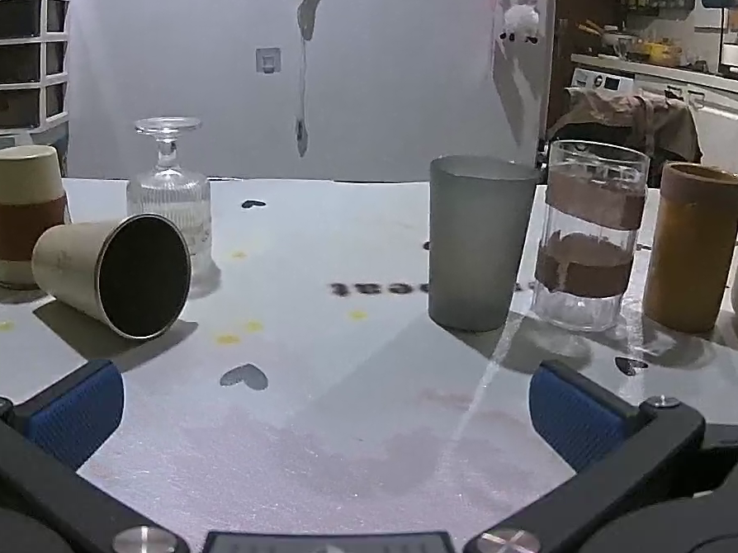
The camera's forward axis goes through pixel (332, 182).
Q1. Give three numbers, x, y, z, in inches: the position of the tall brown tumbler relative to the camera, with axes x forward, y left, z up.
A1. (15.3, -10.7, 0.5)

